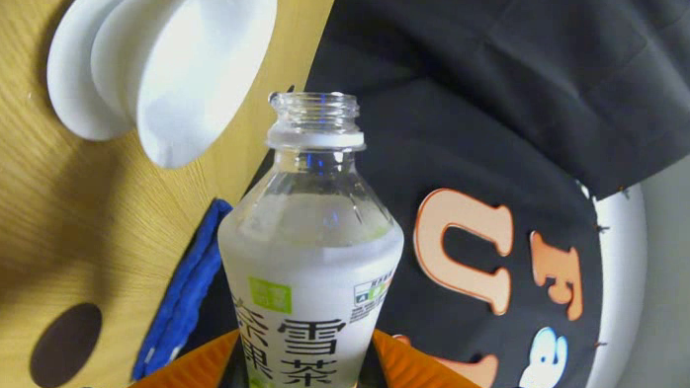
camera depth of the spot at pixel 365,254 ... 3 in
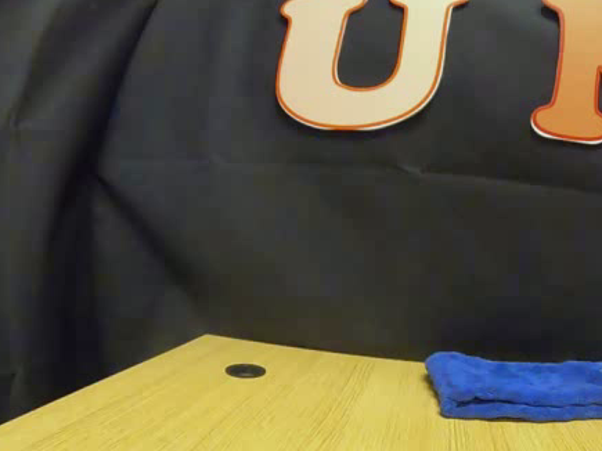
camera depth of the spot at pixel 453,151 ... 25 in
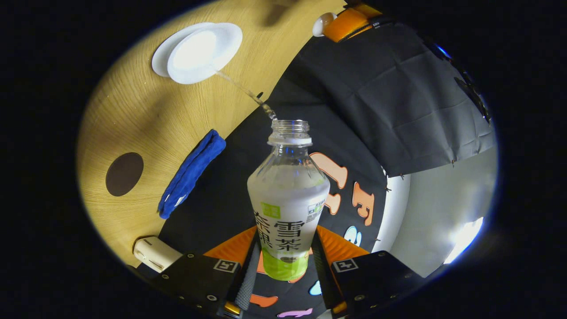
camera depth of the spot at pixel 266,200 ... 3 in
